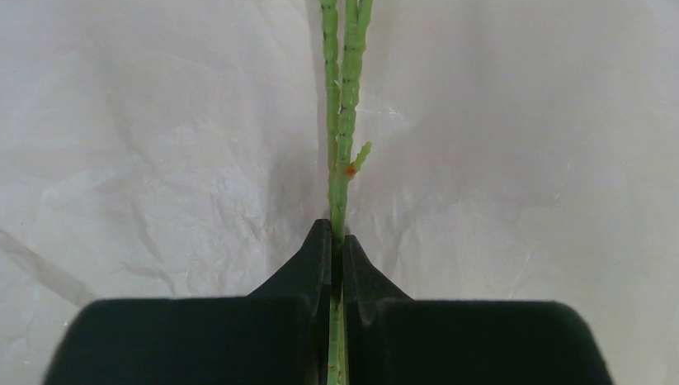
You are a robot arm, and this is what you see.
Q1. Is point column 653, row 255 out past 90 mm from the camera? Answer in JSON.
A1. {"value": true}

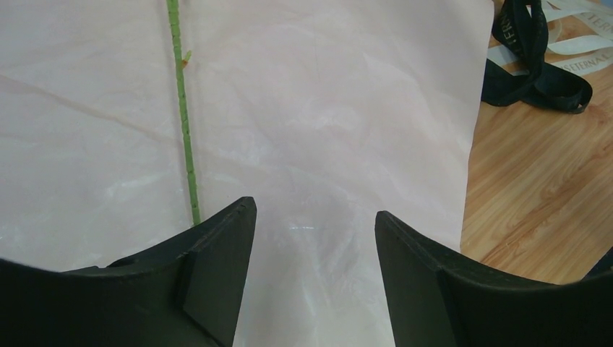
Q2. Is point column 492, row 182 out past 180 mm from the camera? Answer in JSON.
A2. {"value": true}

